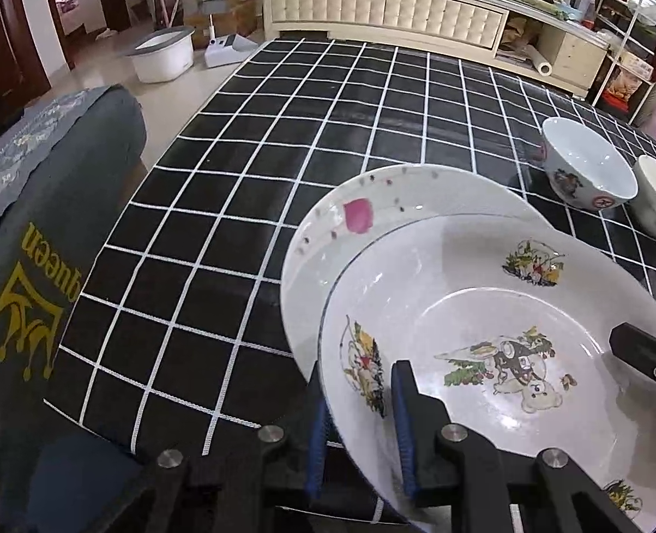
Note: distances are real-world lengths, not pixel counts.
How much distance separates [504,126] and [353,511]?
0.396 metres

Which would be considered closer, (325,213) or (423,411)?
(423,411)

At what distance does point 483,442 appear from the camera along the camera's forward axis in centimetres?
6.5

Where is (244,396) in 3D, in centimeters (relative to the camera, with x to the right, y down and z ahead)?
(-4.9, 7.4, 17.9)

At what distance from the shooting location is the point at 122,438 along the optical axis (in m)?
0.161

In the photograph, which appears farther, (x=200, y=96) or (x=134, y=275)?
(x=200, y=96)

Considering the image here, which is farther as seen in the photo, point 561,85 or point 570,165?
point 561,85

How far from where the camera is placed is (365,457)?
0.082 metres

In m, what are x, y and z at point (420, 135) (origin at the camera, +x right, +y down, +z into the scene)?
(0.090, -0.132, 0.306)

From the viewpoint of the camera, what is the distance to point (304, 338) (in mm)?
153

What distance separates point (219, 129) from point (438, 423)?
0.331m

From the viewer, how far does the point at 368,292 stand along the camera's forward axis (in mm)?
127

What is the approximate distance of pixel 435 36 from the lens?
123.5 centimetres

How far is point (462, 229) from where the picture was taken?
151 mm

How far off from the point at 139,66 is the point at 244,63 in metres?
1.237

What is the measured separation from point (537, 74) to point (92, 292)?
1.876 metres

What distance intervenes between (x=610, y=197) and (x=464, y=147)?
15.2cm

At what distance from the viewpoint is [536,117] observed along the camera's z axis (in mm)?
347

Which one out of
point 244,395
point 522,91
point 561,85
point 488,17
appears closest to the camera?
point 244,395

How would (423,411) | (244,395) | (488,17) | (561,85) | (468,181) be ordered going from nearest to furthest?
1. (423,411)
2. (244,395)
3. (468,181)
4. (488,17)
5. (561,85)

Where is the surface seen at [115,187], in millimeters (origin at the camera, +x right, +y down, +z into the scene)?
(-371, -139, 483)

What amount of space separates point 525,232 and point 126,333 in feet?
0.835

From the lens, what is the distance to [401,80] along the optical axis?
1.215 feet
